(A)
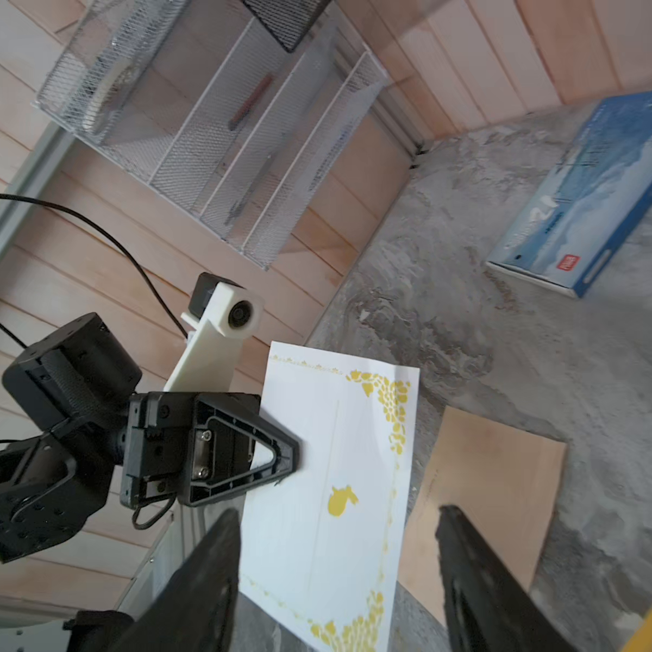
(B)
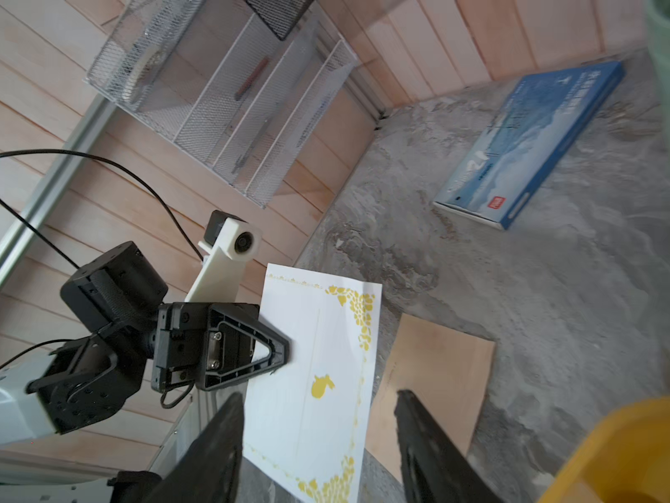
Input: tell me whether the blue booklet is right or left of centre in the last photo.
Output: Right.
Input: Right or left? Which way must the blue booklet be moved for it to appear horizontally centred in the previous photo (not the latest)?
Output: Left.
